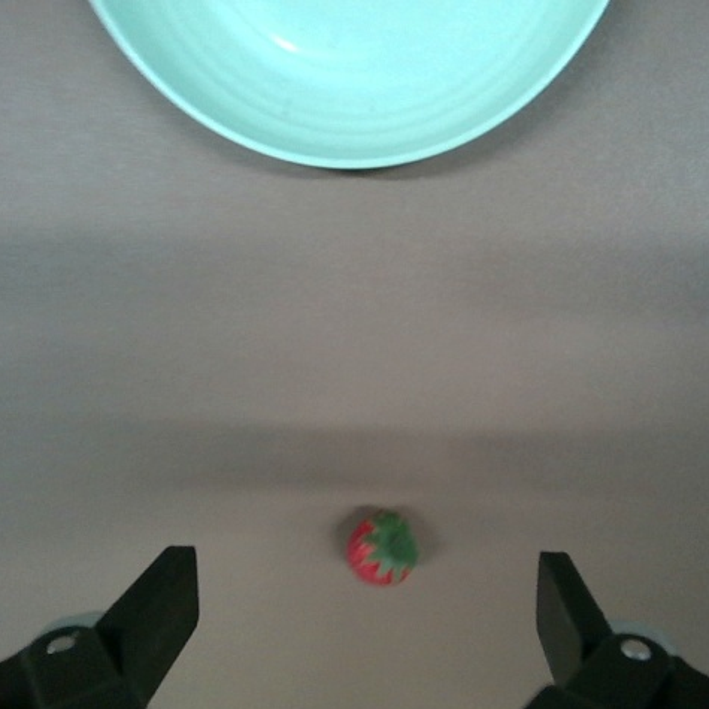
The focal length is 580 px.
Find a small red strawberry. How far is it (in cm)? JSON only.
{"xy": [381, 548], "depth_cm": 25.5}
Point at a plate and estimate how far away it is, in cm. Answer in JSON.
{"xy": [321, 82], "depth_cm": 22.0}
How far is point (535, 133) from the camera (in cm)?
23.0
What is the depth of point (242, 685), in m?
0.303
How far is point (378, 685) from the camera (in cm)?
30.2
